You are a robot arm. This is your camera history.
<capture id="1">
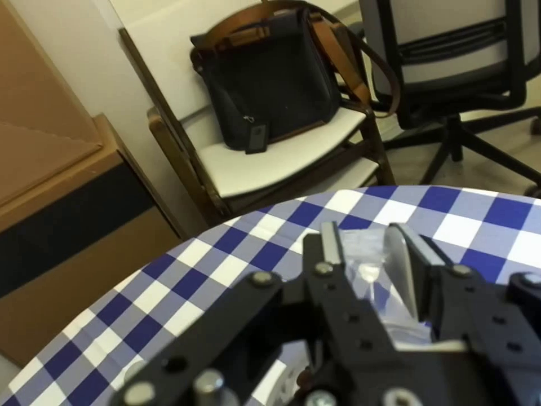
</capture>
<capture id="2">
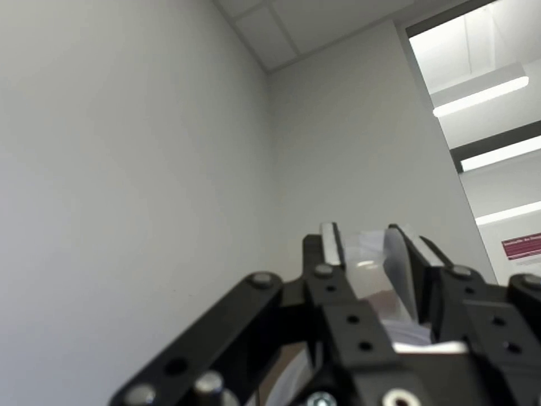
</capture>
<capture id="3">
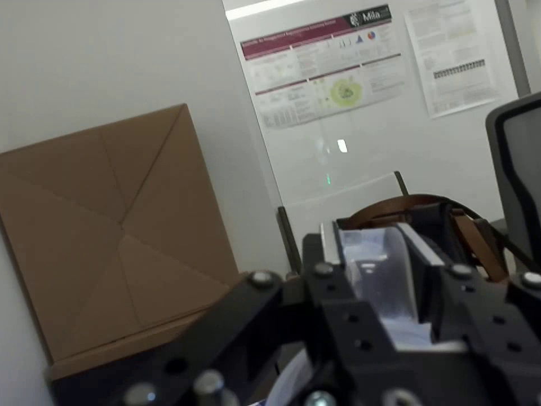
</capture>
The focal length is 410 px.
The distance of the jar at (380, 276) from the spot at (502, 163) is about 1.237 m.
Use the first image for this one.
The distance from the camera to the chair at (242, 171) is 1.116 m.
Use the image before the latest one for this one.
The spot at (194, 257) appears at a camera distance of 0.983 m.
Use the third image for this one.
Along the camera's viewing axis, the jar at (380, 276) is 0.157 m out.
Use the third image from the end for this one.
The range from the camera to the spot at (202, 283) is 0.583 m.
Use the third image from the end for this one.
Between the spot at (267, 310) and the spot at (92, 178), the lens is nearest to the spot at (267, 310).
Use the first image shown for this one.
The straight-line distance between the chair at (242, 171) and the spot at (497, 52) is 0.807 m.
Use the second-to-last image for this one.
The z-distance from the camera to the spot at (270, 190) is 1.565 m.
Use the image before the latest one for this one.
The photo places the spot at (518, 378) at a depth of 0.074 m.
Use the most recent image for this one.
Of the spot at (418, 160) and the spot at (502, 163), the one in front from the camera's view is the spot at (502, 163).
